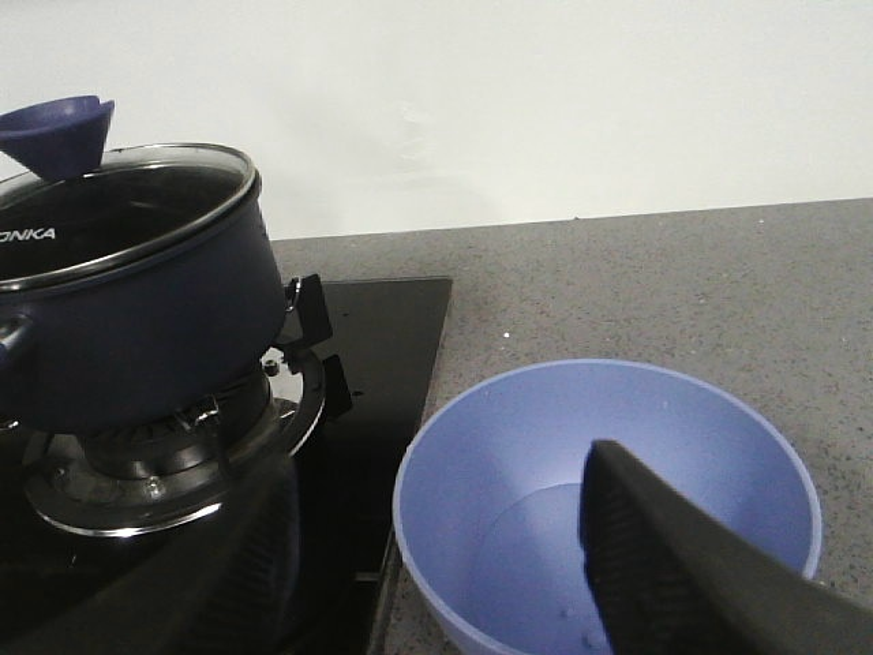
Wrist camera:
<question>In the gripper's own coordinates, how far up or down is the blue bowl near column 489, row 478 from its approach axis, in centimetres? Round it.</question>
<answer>Shift 11 cm down.</answer>
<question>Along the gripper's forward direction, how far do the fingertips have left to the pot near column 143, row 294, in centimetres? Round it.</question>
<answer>About 18 cm.</answer>
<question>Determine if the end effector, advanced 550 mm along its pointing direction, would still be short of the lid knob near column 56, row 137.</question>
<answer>no</answer>
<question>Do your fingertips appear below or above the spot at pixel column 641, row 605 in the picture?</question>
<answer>In the picture, the fingertips are above the spot at pixel column 641, row 605.</answer>
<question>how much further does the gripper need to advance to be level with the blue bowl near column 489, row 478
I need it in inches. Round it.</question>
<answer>7 in in the pointing direction.</answer>
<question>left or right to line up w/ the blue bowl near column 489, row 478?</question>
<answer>right</answer>
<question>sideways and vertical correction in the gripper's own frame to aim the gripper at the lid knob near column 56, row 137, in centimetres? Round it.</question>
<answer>Move 18 cm left and 4 cm up.</answer>
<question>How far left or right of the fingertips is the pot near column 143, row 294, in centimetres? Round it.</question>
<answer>Approximately 13 cm left.</answer>
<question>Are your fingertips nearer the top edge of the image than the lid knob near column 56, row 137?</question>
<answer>No.</answer>
